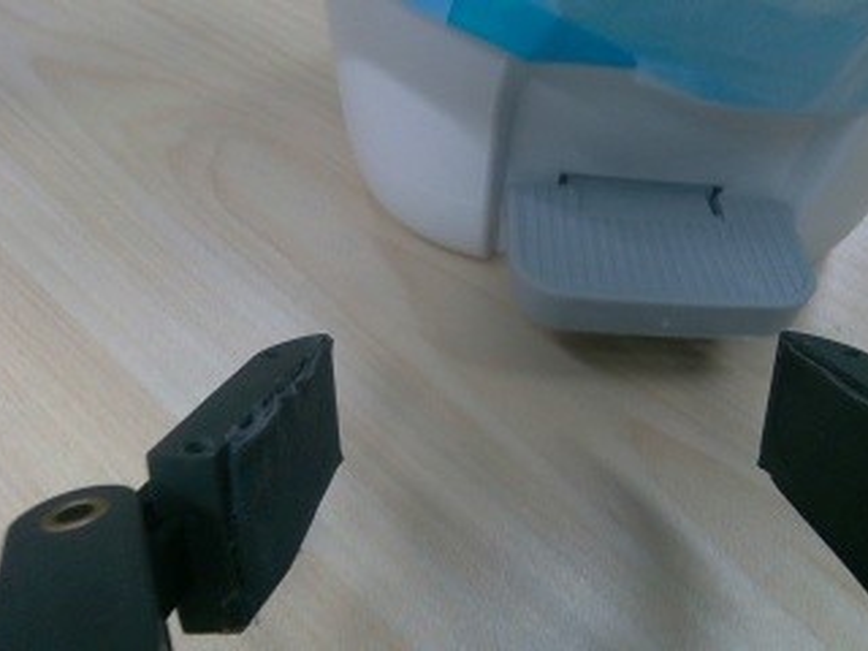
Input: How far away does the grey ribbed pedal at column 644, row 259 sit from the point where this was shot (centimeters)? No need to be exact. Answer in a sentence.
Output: The grey ribbed pedal at column 644, row 259 is at a depth of 13 centimeters.
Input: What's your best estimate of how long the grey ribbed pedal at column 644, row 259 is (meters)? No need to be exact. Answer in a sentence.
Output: In the real world, the longest dimension of the grey ribbed pedal at column 644, row 259 is about 0.07 meters.
